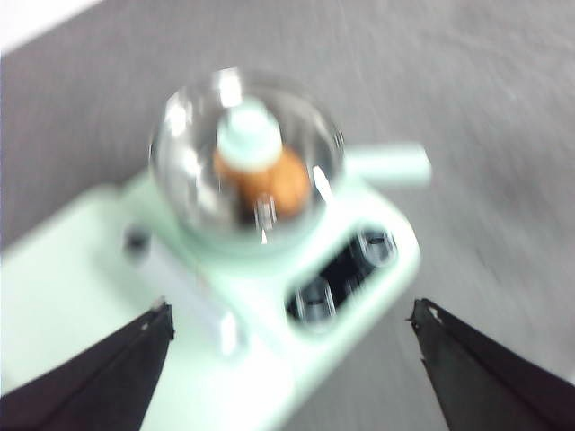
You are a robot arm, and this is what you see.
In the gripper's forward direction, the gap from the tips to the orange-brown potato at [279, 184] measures 20.5 cm.
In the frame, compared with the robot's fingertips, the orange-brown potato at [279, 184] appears higher.
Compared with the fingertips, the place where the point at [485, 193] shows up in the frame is higher.
